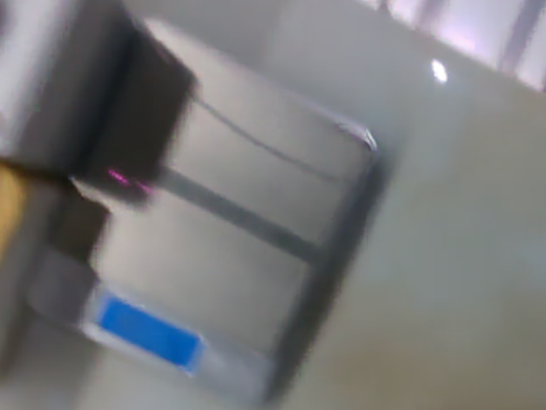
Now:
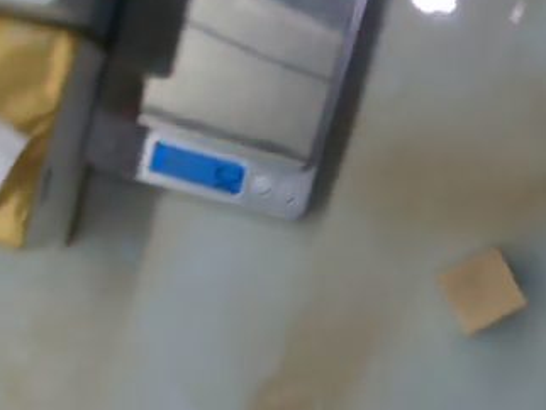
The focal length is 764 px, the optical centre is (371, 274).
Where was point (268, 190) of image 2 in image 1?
[222, 368]
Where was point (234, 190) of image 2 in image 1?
[184, 363]
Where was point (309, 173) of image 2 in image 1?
[271, 356]
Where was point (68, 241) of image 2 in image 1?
out of view
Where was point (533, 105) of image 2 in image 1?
[526, 322]
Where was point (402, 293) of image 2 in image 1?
out of view
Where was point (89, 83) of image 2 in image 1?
[41, 226]
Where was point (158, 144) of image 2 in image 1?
[109, 300]
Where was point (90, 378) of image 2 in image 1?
out of view
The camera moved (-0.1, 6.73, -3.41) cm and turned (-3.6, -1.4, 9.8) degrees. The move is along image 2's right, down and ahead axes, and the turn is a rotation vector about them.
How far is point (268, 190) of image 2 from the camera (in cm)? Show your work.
Same point in image 1: (222, 368)
Lens distortion: small
Without the rotation = (222, 368) rotated by (3.6, 1.4, -9.8) degrees = (256, 342)
Shift in y = 342 − 190 = 152 px
Pixels from centre = 342 − 274 = 68 px
Depth = (focal length × move down − pixels from centre × move ahead) / shift = (764 × 6.73 − 68 × (-3.41)) / 152 = (5141.72 − (-231.88)) / 152 = 5373.6 / 152 = 35.4 cm
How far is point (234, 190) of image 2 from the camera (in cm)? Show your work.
Same point in image 1: (184, 363)
Lens distortion: small
Without the rotation = (184, 363) rotated by (3.6, 1.4, -9.8) degrees = (218, 343)
Shift in y = 343 − 190 = 153 px
Pixels from centre = 343 − 274 = 69 px
Depth = (focal length × move down − pixels from centre × move ahead) / shift = (764 × 6.73 − 69 × (-3.41)) / 153 = (5141.72 − (-235.29)) / 153 = 5377.01 / 153 = 35.1 cm
